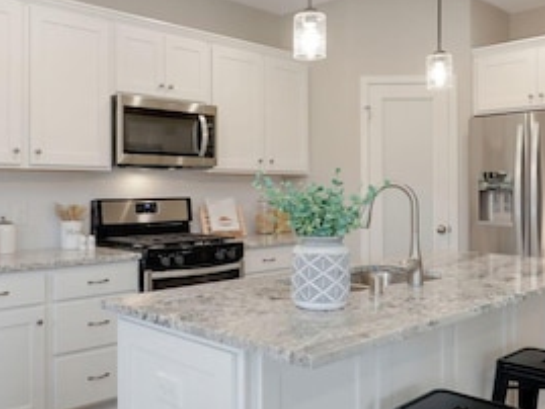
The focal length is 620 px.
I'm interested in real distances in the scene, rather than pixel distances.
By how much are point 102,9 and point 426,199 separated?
9.10 ft

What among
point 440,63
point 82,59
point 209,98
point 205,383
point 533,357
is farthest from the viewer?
point 209,98

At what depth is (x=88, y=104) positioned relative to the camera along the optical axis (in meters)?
3.60

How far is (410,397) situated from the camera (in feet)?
7.11

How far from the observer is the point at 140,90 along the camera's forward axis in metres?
3.87

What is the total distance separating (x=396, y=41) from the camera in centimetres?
486

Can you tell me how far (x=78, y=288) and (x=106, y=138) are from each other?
3.16ft

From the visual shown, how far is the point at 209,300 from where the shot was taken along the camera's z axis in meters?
2.01

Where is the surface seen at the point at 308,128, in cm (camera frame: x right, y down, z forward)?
(29, -63, 511)

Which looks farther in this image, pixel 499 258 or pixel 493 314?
pixel 499 258

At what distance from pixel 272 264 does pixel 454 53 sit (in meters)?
2.17

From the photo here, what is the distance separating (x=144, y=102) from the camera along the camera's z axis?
12.6ft

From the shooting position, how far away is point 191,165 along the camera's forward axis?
4.12 metres

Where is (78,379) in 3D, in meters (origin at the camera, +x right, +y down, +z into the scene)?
(-1.03, 0.92, 3.26)

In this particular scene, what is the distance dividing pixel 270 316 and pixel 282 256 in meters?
2.68

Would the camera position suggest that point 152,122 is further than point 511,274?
Yes

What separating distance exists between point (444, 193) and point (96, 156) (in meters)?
2.66

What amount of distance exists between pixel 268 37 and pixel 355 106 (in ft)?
3.29

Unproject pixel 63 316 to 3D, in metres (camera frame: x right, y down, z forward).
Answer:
(-1.09, 0.58, 3.19)

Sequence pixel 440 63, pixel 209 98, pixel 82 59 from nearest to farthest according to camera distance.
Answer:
pixel 440 63 → pixel 82 59 → pixel 209 98

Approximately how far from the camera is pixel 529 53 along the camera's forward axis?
4525 millimetres

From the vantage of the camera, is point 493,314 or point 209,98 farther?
point 209,98

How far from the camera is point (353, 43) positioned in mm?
4888
